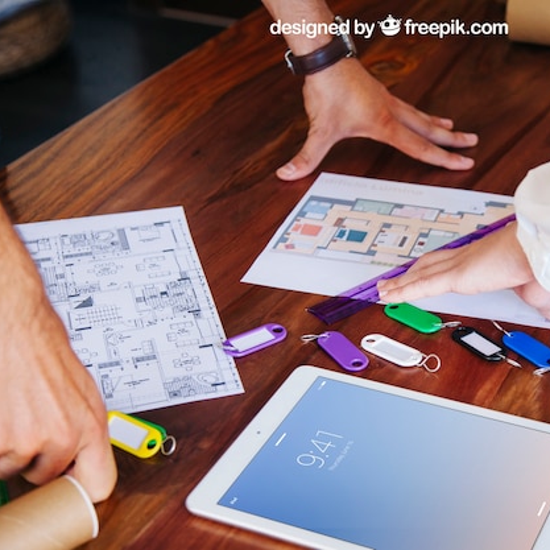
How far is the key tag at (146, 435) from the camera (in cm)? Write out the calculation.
Edge pixels: (108, 425), (175, 451)
Actual size ≈ 6.6 cm
Size in pixels = √((175 - 108)² + (451 - 425)²) = 72 px
Focal length ≈ 970 px
Distance from the camera = focal length × actual size / size in pixels = 970 × 6.6 / 72 = 88.9 cm
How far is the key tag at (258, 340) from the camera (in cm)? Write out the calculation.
Edge pixels: (224, 351), (285, 327)
Actual size ≈ 6.8 cm
Size in pixels = √((285 - 224)² + (351 - 327)²) = 66 px
Distance from the camera = focal length × actual size / size in pixels = 970 × 6.8 / 66 = 99.9 cm
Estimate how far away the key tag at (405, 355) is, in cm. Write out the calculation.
Edge pixels: (361, 339), (440, 368)
Actual size ≈ 8.6 cm
Size in pixels = √((440 - 361)² + (368 - 339)²) = 84 px
Distance from the camera = focal length × actual size / size in pixels = 970 × 8.6 / 84 = 99.3 cm
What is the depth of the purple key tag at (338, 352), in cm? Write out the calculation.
Edge pixels: (310, 334), (363, 370)
Actual size ≈ 6.6 cm
Size in pixels = √((363 - 310)² + (370 - 334)²) = 64 px
Distance from the camera = focal length × actual size / size in pixels = 970 × 6.6 / 64 = 100.0 cm
